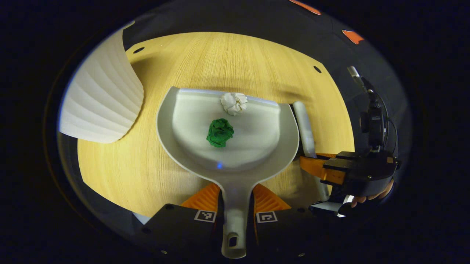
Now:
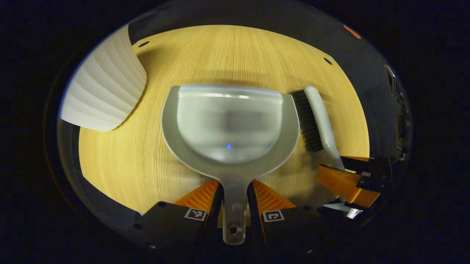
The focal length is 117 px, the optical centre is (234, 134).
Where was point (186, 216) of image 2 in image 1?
on the gripper
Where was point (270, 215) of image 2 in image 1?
on the gripper
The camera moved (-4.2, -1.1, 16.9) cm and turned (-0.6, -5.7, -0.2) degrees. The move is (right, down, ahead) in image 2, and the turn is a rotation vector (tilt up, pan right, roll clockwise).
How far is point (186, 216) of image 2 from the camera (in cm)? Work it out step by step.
Same point in image 1: it moves with the camera, so can't triangulate
Depth by eye ≈ 5.8 cm
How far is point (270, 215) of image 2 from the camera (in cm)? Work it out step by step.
Same point in image 1: it moves with the camera, so can't triangulate
Depth by eye ≈ 6.2 cm
